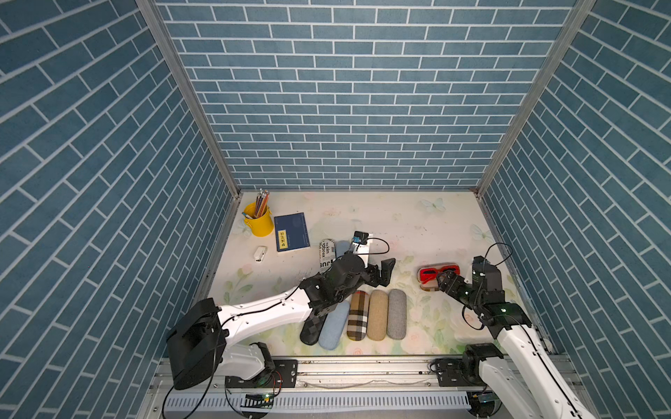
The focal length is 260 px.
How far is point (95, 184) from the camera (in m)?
0.566
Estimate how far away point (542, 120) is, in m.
0.883
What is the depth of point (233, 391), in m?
0.725
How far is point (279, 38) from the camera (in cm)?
77.6
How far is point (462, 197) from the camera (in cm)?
122.7
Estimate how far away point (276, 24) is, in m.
0.752
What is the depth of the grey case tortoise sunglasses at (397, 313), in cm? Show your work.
Opposite edges: (397, 288), (397, 338)
Actual size ≈ 15.7 cm
Size in pixels = 338 − 288 = 50 px
Depth = focal length × actual size / size in pixels = 260 × 15.7 / 50 = 81.6 cm
